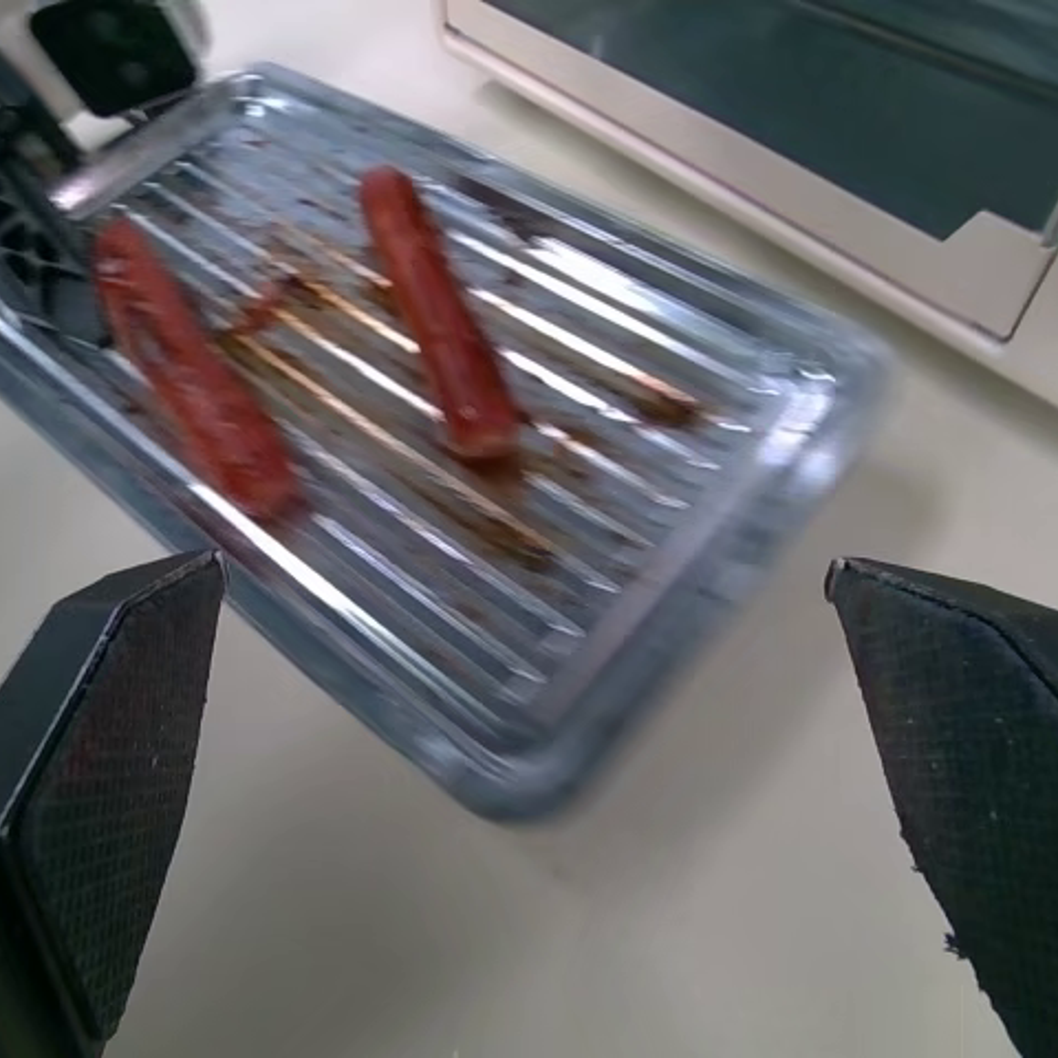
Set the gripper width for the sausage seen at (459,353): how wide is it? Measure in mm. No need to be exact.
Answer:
19
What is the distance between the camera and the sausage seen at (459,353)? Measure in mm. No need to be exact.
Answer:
258
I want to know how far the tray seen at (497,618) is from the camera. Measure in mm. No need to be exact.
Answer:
225
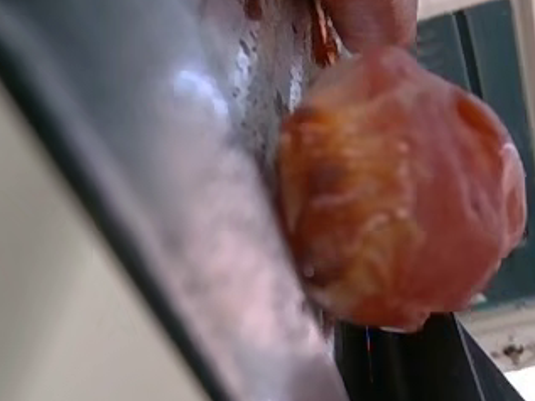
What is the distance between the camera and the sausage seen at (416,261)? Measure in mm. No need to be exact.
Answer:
61
